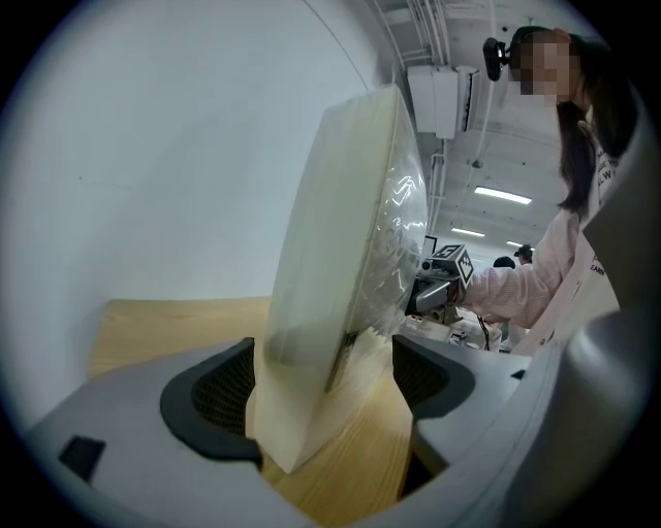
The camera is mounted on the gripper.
Under 100 cm from the camera, pixel (251, 232)? Return JSON. Answer: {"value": true}
Of the two, pixel (255, 330) and pixel (191, 337), which one is farther back? Return JSON. Answer: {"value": "pixel (255, 330)"}
Find the distance between pixel (191, 337) and pixel (266, 205). I need it in centimetres. Return JSON. Answer: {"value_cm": 41.7}
Which is the far one, pixel (446, 227) or pixel (269, 229)? Return JSON. Answer: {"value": "pixel (446, 227)"}
